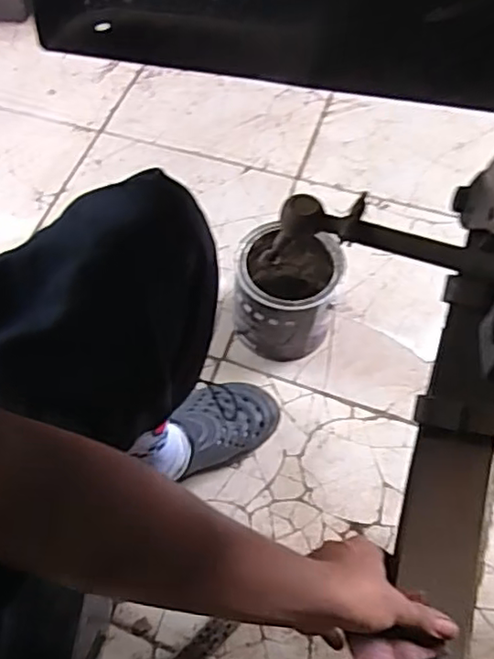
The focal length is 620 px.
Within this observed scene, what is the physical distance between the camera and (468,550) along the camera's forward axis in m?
0.564

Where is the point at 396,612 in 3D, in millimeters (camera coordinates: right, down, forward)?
(112, 219, 503)

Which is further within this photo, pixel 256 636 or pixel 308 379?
pixel 308 379

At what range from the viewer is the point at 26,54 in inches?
50.14

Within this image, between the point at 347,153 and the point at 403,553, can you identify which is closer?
the point at 403,553

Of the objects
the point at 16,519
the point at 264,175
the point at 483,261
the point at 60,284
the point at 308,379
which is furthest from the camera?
the point at 264,175

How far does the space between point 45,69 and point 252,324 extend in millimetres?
773

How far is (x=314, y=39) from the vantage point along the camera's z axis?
1.654 feet

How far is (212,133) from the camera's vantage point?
1214 mm

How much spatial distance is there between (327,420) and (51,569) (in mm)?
617

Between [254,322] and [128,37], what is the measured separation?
0.438m

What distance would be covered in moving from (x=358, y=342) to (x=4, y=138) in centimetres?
78.9

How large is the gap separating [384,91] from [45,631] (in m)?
0.559

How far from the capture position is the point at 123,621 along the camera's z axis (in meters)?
0.753

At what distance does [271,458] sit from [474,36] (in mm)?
579

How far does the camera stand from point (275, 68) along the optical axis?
0.533 meters

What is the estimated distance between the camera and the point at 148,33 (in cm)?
55.9

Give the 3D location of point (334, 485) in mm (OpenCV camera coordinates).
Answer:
(114, 214, 875)

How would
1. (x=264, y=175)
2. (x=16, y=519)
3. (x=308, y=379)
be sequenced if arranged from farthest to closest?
(x=264, y=175)
(x=308, y=379)
(x=16, y=519)

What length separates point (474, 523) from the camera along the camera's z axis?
56.8 centimetres

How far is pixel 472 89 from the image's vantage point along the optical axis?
52.3 cm

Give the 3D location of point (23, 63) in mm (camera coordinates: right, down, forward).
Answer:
(-478, -569, 1263)

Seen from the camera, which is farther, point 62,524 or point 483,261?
point 483,261
